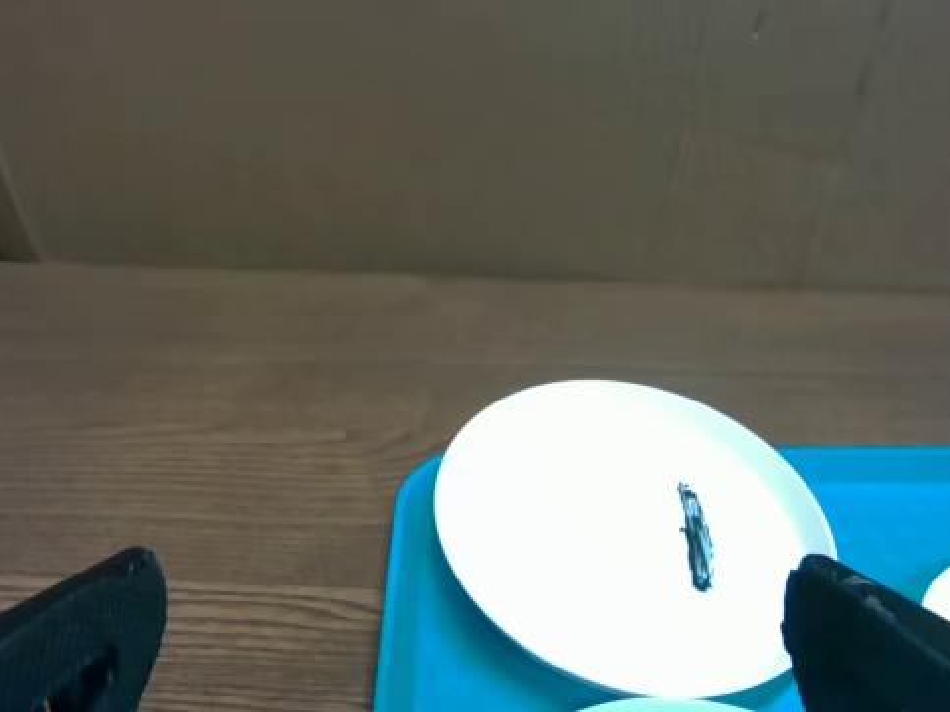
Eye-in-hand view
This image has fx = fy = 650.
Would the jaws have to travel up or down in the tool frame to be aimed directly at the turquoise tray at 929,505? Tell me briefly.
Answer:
Go down.
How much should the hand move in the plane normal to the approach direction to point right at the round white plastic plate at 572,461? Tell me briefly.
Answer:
You'd move 5.3 cm to the right and 13.2 cm down.
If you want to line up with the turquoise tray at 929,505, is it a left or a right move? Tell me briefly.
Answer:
The answer is right.
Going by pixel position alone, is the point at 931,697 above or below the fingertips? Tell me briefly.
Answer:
In the picture, the point at 931,697 is below the fingertips.
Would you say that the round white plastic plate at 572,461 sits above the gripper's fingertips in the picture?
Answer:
Yes.
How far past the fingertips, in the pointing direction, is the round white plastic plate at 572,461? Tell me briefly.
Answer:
The round white plastic plate at 572,461 is 21.8 cm ahead.
